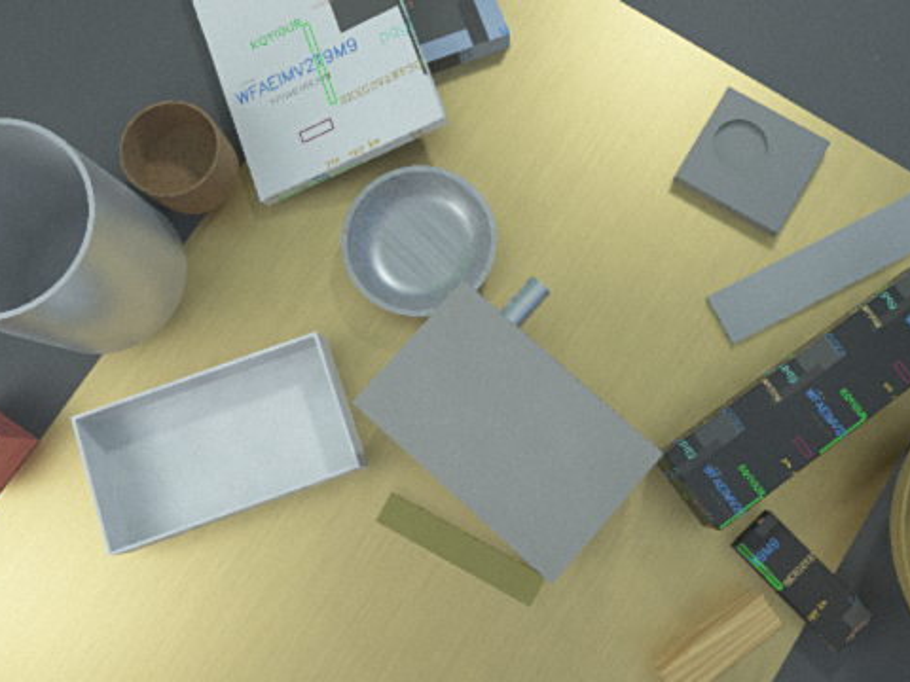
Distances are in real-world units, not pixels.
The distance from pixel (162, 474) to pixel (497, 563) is 0.18m.
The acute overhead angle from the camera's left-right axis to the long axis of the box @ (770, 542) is 47°.
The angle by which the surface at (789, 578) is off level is 0°.
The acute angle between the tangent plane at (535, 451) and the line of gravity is 90°.
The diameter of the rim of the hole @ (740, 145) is 0.03m.
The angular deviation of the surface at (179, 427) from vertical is 90°.
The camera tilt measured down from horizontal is 79°.
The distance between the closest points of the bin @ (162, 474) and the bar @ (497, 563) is 0.02m.
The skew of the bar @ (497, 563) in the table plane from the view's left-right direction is 29°.
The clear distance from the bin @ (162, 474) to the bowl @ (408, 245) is 0.03m.
